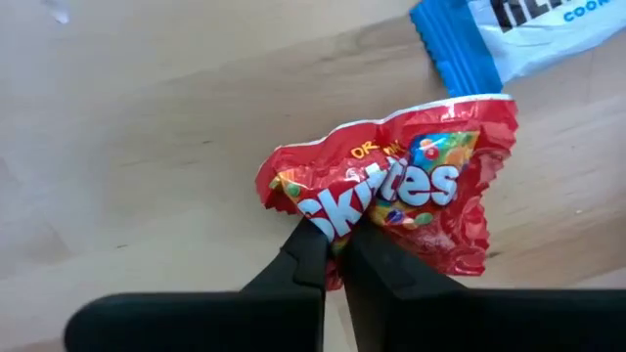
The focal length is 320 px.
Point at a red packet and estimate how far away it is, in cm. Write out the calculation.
Pixel: (328, 217)
Endpoints: (265, 206), (489, 183)
Size in the image = sqrt((489 - 265)^2 + (206 - 183)^2) = 225 px
True size ≈ 6.4 cm
Depth = focal length * true size / size in the image = 320 * 6.4 / 225 = 9.1 cm
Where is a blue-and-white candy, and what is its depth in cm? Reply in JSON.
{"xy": [489, 39], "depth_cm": 8.1}
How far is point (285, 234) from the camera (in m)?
0.11
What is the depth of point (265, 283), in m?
0.06
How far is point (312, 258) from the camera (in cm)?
7.1
